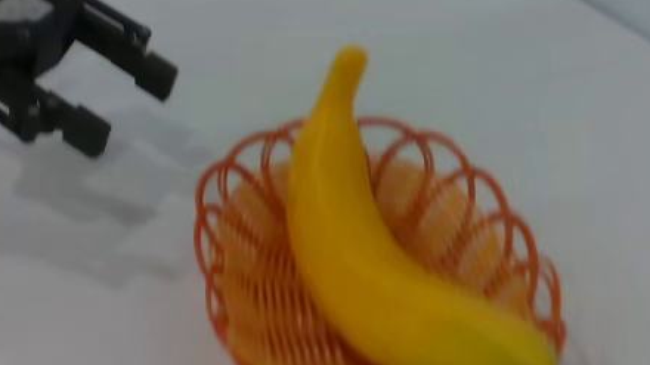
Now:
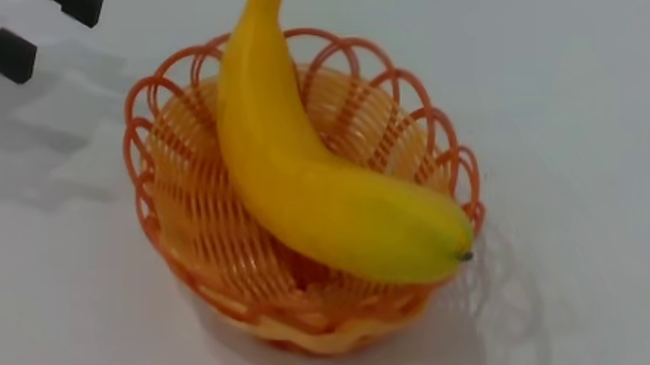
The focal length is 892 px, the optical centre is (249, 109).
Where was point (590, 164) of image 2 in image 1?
out of view
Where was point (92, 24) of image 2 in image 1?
[164, 97]
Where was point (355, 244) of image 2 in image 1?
[431, 362]
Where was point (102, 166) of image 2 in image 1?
[168, 243]
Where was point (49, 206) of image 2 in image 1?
[115, 282]
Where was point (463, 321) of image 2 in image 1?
out of view
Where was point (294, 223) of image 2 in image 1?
[367, 330]
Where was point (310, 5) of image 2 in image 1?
[379, 82]
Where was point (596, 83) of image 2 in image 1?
out of view
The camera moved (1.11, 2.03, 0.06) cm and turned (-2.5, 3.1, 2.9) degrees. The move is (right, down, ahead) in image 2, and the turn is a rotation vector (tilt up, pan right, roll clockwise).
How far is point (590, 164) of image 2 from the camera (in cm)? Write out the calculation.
Match in image 1: out of view, so can't triangulate
Estimated depth ≈ 39.7 cm
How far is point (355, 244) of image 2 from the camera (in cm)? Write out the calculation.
Match in image 1: (431, 362)
Lens distortion: small
Corrected for the turn = (431, 362) rotated by (2.5, -3.1, -2.9) degrees = (391, 310)
Parallax in y = 310 - 244 = 66 px
Pixels from centre = 310 - 109 = 201 px
Depth = (focal length * move down - pixels from centre * move ahead) / parallax = (892 * 2.03 - 201 * 0.06) / 66 = (1810.76 - 12.06) / 66 = 1798.7 / 66 = 27.3 cm
